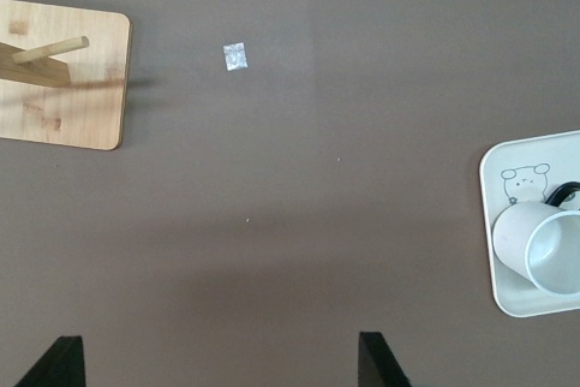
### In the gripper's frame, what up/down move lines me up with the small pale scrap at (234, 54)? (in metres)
0.162 metres up.

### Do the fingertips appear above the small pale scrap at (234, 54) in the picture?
No.

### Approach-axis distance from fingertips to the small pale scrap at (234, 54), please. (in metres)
0.398 metres.

